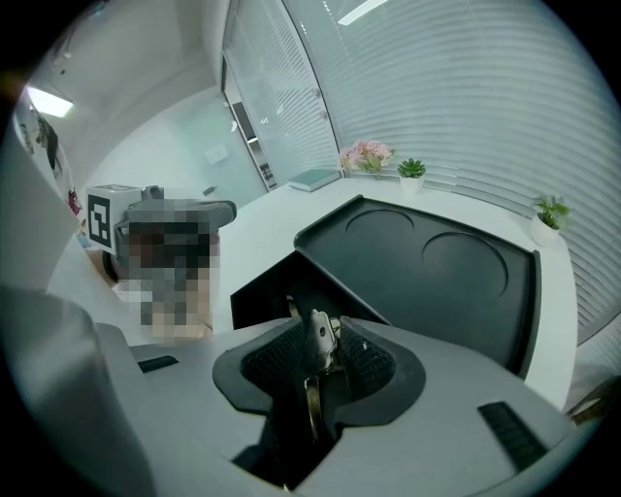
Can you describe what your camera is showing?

A gripper holds a metal object over a black box beside a dark tray on a white table, with small potted plants and window blinds behind and another device partly pixelated at the left.

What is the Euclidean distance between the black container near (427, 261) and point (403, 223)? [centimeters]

6 cm

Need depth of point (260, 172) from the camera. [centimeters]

230 cm

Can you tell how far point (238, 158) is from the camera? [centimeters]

199 cm

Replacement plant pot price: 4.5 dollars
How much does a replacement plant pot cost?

4.5 dollars.

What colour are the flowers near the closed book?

Pink.

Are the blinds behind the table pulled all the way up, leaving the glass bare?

No, the blinds are lowered.

